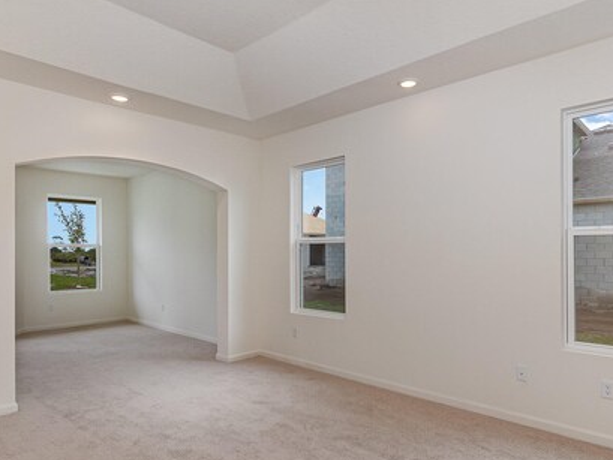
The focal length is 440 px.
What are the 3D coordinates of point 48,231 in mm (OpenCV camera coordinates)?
(-4332, 61, 8035)

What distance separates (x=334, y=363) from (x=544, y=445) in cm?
227

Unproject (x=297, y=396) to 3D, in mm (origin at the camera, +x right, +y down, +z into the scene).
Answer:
(-70, 1513, 3914)

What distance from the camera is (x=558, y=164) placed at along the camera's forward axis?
2.99 metres

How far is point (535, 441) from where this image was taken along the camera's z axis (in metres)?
2.76

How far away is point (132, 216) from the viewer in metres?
8.79

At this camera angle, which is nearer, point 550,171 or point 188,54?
point 550,171

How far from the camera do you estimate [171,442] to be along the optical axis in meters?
3.02

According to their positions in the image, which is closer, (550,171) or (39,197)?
(550,171)

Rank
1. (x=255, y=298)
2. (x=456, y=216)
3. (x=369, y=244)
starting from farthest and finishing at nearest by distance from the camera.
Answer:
1. (x=255, y=298)
2. (x=369, y=244)
3. (x=456, y=216)

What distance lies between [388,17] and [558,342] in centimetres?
260

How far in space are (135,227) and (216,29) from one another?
5.72m

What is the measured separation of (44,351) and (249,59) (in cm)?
471

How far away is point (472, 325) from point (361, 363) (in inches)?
51.9

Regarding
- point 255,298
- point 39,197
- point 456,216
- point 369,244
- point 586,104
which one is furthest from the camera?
point 39,197

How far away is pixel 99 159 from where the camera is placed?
14.7 feet

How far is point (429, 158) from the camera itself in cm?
379

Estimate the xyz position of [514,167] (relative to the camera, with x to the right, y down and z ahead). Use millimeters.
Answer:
(1581, -473, 3210)

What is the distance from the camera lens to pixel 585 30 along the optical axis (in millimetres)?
2739

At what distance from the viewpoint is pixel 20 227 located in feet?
25.2

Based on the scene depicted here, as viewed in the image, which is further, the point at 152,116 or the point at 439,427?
the point at 152,116

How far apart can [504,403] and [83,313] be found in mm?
7505

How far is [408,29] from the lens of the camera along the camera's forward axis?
10.4 feet
